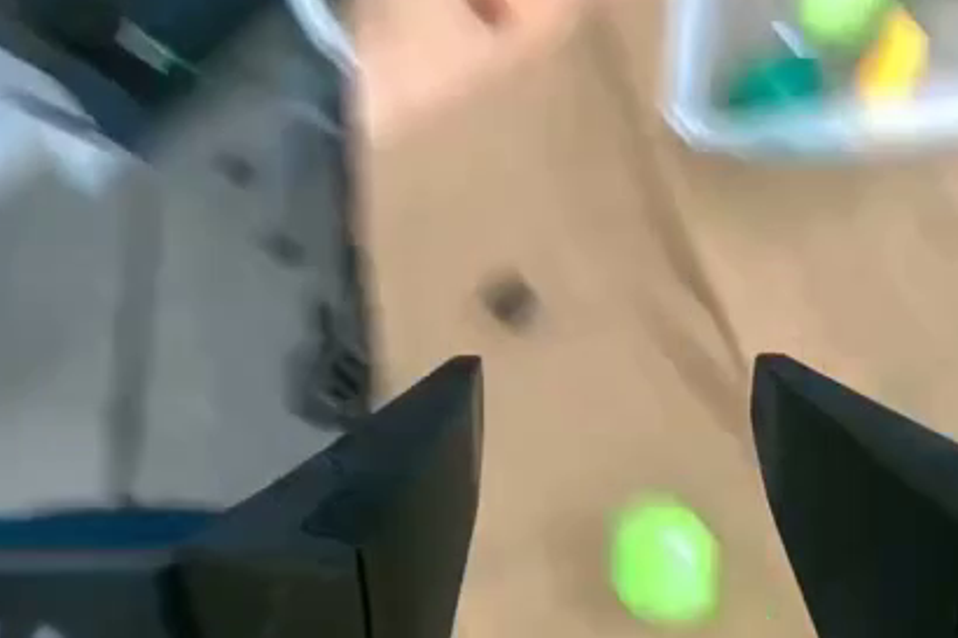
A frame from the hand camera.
Compute the x-y correction (end-effector frame, no approach) needed to point the gripper at the green ball at <664, 550>. Slide 3.7 centimetres to the right and 18.6 centimetres down.
